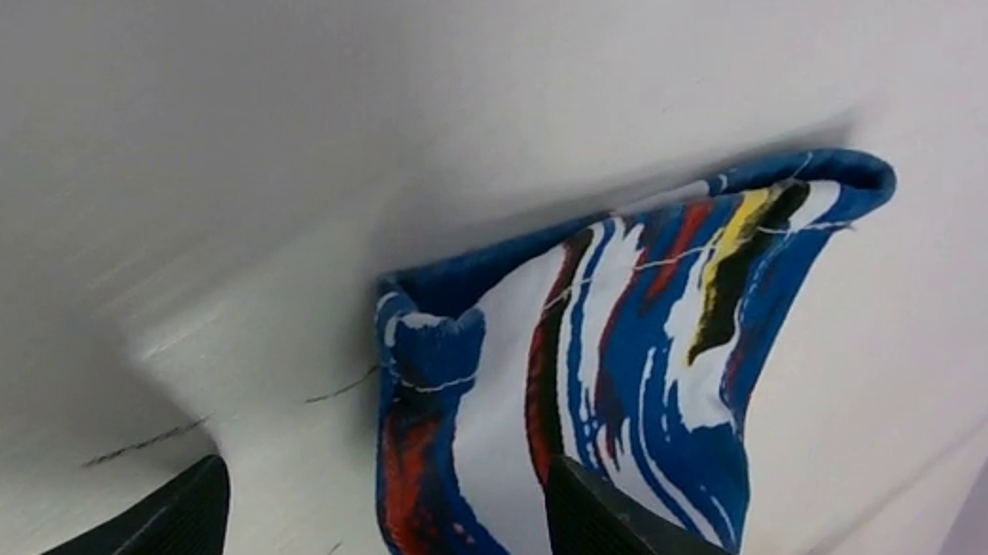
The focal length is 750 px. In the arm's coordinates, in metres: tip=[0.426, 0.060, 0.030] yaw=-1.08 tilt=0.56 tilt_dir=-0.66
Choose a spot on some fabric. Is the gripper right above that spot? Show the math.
Fabric: at (606, 341)
Spot straight below the gripper: (342, 425)
Gap right in the picture ≈ 0.068 m
Gap up in the picture ≈ 0.004 m
Picture right, in the arm's axes = (cos(yaw), sin(yaw)) = (cos(-1.08), sin(-1.08)) = (0.471, -0.882)
Picture up, in the arm's axes = (-sin(yaw), cos(yaw)) = (0.882, 0.471)
Move = gap right × picture right + gap up × picture up = 0.068 × (0.471, -0.882) + 0.004 × (0.882, 0.471) = (0.036, -0.058) m
Goal = tip + move = (0.426, 0.060) + (0.036, -0.058) = (0.462, 0.002) m
Length of the move = √(0.036² + (-0.058)²) = 0.068 m
Lined up (within 0.02 m)? 0.068 ≥ 0.02, so no
